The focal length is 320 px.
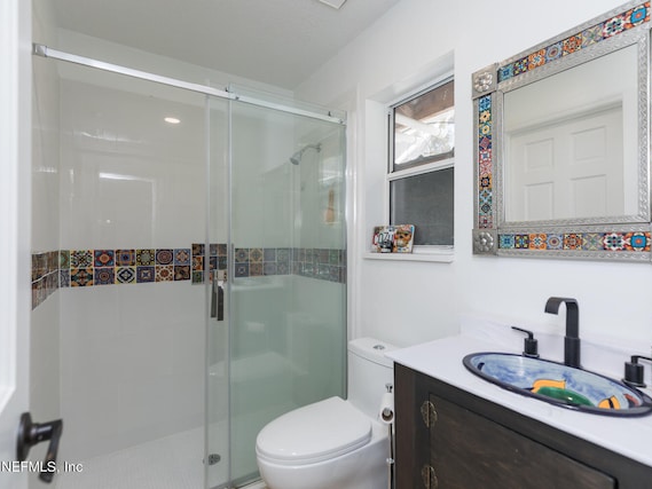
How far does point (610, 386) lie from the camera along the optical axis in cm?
89

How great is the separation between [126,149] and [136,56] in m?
0.66

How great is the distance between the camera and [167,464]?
6.11 ft

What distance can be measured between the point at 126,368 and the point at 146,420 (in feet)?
1.23

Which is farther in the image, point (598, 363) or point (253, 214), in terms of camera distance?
point (253, 214)

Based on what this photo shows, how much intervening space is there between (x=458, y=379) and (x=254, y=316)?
1.11 metres

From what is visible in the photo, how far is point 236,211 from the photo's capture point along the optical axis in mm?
1631

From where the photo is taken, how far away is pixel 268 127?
5.72 ft

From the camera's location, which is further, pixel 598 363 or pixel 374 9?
pixel 374 9

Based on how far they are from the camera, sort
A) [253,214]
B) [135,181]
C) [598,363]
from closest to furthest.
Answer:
1. [598,363]
2. [253,214]
3. [135,181]

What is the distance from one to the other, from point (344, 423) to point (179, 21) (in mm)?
2292

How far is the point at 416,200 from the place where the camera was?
1.81 m

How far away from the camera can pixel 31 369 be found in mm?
1137

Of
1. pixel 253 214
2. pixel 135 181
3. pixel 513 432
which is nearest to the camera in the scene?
pixel 513 432

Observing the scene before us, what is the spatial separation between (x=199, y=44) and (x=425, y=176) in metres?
1.66

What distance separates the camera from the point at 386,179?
6.40ft

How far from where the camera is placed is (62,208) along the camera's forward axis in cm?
188

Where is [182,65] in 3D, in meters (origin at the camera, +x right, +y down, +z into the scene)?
(-1.03, -1.28, 2.28)

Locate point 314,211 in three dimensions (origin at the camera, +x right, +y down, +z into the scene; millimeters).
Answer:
(-72, -201, 1951)

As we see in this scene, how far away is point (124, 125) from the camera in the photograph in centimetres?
204

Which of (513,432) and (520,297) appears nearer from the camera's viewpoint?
(513,432)

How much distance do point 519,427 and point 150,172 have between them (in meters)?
2.30

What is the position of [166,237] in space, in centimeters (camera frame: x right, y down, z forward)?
(-110, -5, 219)
